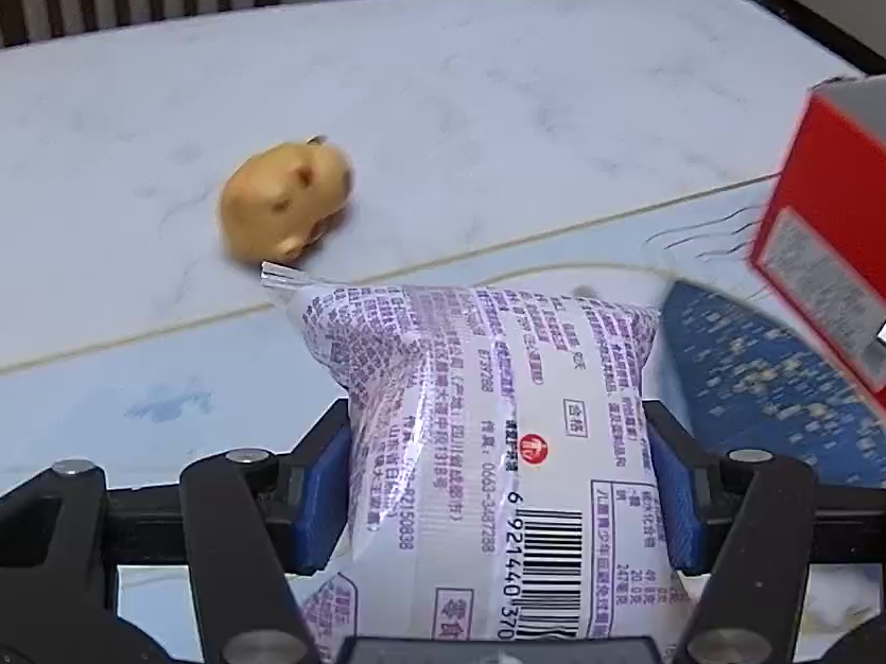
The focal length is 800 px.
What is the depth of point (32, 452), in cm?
26.9
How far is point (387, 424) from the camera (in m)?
0.12
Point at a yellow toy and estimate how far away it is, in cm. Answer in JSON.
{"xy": [279, 203], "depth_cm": 34.3}
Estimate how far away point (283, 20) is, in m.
0.57
